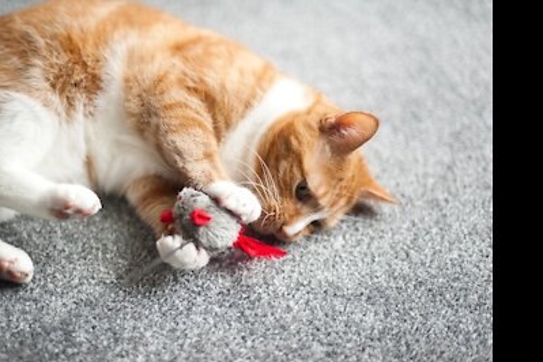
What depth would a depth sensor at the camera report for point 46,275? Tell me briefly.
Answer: The depth of point 46,275 is 30.7 inches.
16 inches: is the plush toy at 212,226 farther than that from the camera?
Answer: Yep
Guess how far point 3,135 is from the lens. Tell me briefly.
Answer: Point 3,135 lies at roughly 32.2 inches from the camera.
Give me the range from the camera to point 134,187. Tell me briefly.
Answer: The depth of point 134,187 is 34.9 inches.
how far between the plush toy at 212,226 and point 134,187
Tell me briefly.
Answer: Measured point to point, the plush toy at 212,226 and point 134,187 are 6.0 inches apart.
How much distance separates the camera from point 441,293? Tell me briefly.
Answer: From the viewpoint of this photo, point 441,293 is 31.4 inches away.
